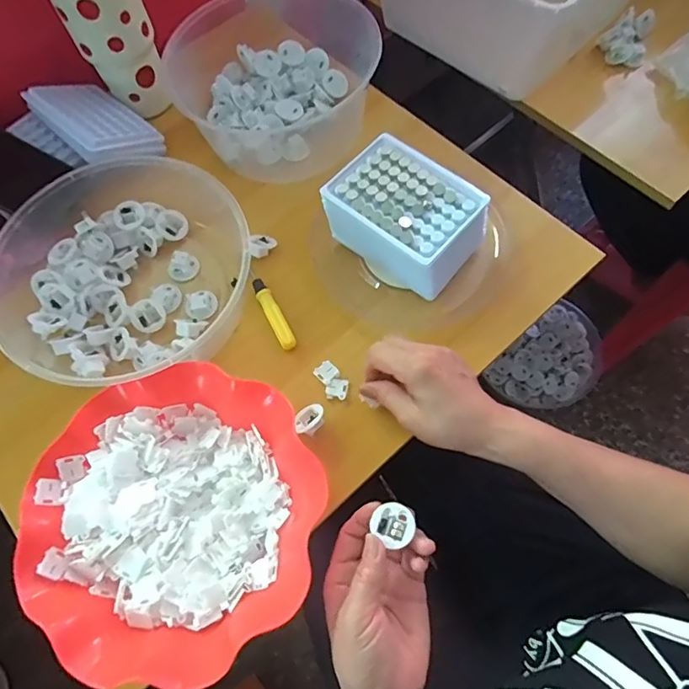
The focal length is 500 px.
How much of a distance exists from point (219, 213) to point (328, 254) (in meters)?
0.13

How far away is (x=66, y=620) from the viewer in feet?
1.27

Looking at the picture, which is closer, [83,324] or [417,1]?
[83,324]

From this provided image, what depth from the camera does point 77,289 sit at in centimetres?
50.0

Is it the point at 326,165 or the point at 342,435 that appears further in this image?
the point at 326,165

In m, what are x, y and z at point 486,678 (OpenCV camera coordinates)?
(0.129, 0.304, 0.455)

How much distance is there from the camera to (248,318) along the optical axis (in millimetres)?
502

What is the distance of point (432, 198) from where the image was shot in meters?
0.46

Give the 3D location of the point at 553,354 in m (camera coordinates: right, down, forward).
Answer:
(0.411, 0.019, 0.981)

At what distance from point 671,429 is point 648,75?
0.68 meters

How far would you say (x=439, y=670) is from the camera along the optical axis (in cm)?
47.0

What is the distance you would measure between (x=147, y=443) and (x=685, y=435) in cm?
103.5

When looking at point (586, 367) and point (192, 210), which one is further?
point (586, 367)

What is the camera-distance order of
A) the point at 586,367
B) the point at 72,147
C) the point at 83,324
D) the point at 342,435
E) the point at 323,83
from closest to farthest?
1. the point at 342,435
2. the point at 83,324
3. the point at 72,147
4. the point at 323,83
5. the point at 586,367

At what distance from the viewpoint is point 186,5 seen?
75.2 cm

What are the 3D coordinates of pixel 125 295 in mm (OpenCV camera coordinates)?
(-233, -52, 532)

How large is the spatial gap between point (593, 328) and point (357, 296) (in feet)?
2.27

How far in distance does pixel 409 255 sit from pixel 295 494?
227 millimetres

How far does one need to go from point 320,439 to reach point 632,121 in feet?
2.03

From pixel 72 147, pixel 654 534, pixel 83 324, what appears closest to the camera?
pixel 654 534

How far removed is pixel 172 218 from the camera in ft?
1.78

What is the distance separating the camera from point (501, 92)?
0.66 metres

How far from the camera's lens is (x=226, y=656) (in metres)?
0.34
